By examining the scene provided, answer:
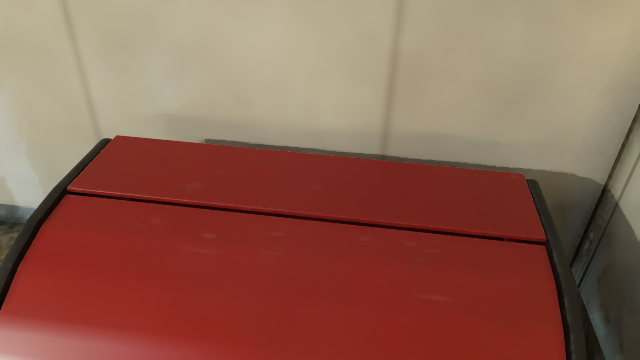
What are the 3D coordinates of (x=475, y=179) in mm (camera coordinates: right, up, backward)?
(128, 0, -410)

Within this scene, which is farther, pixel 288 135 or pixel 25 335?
pixel 288 135

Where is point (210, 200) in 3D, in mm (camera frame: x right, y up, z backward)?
(-83, -16, -378)

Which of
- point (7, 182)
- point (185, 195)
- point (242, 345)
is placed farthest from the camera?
point (7, 182)

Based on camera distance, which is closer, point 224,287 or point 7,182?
point 224,287

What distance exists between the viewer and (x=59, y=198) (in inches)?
14.93

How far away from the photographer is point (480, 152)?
19.14 inches

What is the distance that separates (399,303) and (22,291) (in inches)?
9.77

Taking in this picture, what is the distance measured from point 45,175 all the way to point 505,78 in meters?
0.509

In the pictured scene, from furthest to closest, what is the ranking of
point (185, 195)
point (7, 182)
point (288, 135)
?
point (7, 182) > point (288, 135) > point (185, 195)

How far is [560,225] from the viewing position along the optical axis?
522 millimetres

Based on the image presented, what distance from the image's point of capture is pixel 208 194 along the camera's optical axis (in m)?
0.384

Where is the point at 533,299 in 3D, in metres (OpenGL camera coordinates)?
(0.136, -0.076, -0.319)

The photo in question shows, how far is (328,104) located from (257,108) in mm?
71

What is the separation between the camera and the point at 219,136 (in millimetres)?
516

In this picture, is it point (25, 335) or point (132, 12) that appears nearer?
point (25, 335)

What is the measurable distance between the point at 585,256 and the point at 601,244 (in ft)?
0.120

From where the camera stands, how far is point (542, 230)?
35.9cm

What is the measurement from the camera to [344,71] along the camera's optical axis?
45.8 cm

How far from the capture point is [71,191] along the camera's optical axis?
0.388 metres

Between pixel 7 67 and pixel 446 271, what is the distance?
46.8 cm

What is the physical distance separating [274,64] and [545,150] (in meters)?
0.269

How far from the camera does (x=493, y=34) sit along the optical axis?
421 mm
